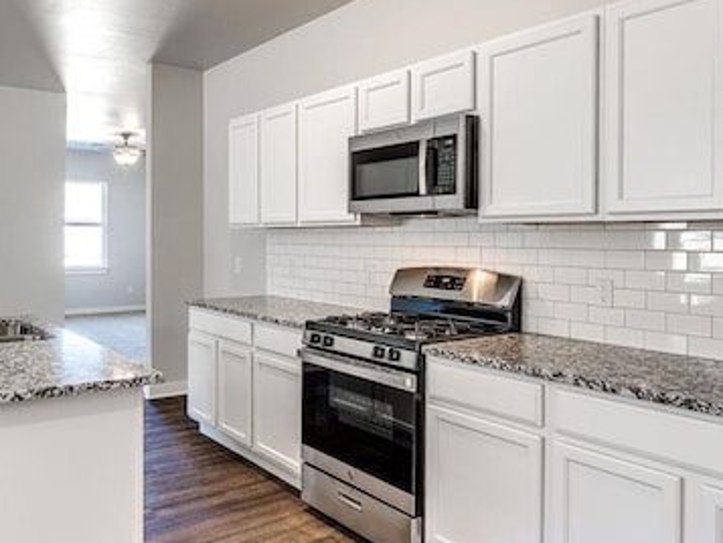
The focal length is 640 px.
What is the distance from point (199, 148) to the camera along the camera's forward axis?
200 inches

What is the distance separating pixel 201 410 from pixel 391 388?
6.06 feet

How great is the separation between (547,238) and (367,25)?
1699 millimetres

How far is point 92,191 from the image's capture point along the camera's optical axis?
9595 millimetres

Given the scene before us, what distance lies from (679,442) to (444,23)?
223cm

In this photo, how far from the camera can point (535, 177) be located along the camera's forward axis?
2.45 metres

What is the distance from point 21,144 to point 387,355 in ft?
15.3

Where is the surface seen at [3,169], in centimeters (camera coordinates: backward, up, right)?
(-548, 94, -328)

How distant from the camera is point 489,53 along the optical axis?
260 centimetres

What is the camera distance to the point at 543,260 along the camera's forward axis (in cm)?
279

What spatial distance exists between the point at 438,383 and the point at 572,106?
43.3 inches

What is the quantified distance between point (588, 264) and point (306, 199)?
156cm

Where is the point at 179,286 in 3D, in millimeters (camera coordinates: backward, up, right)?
(-4958, -118, -1464)

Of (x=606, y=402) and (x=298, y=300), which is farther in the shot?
(x=298, y=300)

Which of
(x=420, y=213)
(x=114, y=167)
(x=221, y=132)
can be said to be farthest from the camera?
(x=114, y=167)

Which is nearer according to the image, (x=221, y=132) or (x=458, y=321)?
(x=458, y=321)

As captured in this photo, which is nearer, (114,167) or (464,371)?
(464,371)

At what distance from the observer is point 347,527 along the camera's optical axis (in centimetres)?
289

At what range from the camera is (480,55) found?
8.64ft

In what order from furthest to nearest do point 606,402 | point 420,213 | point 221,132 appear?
1. point 221,132
2. point 420,213
3. point 606,402

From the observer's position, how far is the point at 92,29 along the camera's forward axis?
3957 mm

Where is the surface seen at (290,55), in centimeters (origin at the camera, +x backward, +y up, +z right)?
(-423, 146, -49)

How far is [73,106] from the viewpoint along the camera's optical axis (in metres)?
6.31
